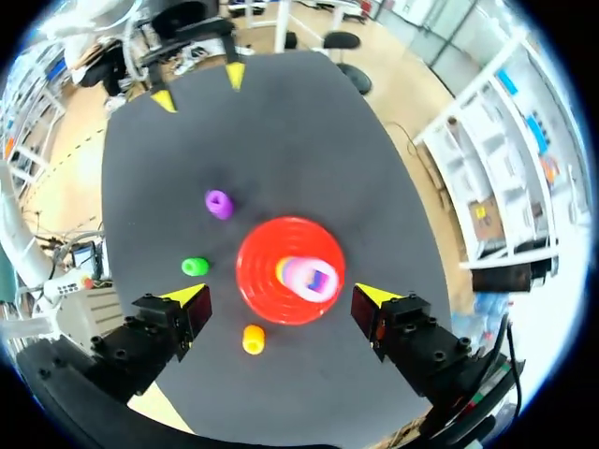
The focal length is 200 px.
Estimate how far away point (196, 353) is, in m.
0.261
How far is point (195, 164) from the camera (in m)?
0.334
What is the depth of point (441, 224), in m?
1.162
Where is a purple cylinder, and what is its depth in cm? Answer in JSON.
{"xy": [219, 203], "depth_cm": 28.1}
